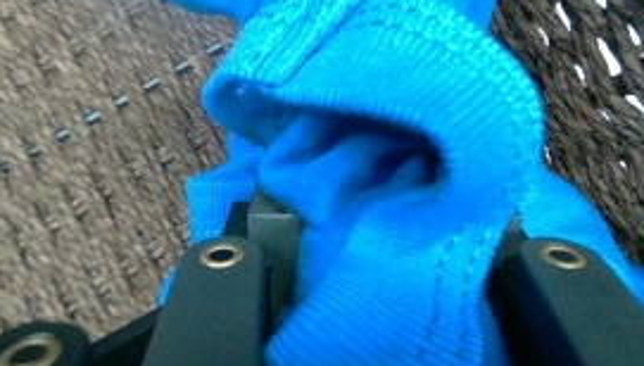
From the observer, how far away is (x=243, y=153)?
0.107m

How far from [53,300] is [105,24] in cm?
9.9

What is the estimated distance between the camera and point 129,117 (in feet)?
0.594

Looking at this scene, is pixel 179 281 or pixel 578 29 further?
pixel 578 29

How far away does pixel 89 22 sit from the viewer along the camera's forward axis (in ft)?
0.591

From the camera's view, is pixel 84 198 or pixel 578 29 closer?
pixel 578 29

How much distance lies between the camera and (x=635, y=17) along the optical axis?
0.101m

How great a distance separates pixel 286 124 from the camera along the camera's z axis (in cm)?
8.8

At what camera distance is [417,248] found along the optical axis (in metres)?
0.073

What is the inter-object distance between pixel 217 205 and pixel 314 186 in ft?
0.108

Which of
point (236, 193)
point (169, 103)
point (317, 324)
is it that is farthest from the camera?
point (169, 103)

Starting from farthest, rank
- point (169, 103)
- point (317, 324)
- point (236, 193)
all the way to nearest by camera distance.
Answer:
point (169, 103) > point (236, 193) > point (317, 324)

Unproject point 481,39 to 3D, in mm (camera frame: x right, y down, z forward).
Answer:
(22, -20, 71)

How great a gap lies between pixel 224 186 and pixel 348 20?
0.048 metres

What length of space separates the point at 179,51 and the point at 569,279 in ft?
0.493

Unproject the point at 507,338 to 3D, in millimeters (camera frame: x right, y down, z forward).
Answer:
(26, 22, 74)

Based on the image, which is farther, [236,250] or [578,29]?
[578,29]

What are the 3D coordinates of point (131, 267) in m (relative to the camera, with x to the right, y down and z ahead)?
(-0.067, 0.030, 0.182)

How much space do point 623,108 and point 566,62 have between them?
19 millimetres

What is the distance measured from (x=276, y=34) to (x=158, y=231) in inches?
4.90

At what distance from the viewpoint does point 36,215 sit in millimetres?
181

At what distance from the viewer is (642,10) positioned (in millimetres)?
98

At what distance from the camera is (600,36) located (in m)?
0.114
